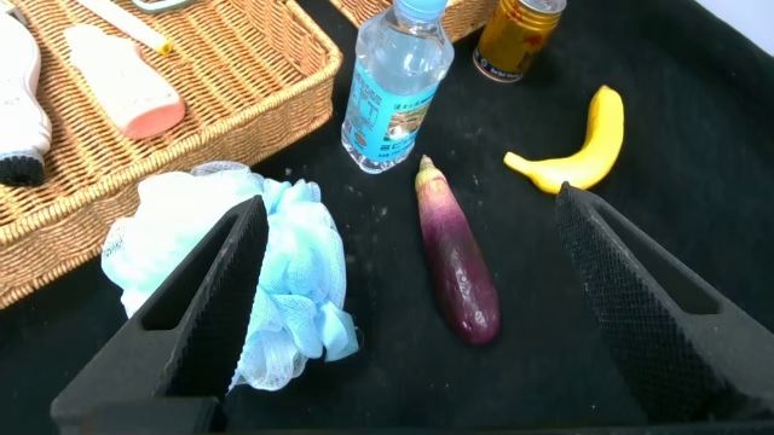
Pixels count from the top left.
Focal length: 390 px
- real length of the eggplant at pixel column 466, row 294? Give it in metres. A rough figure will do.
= 0.17
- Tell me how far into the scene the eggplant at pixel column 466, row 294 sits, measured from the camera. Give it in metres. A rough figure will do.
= 0.29
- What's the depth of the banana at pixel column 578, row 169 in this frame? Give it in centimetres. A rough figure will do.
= 37
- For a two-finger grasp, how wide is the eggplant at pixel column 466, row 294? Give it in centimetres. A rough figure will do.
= 4
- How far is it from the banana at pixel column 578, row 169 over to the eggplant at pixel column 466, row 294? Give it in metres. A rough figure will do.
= 0.19
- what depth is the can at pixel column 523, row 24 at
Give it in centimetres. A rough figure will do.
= 39
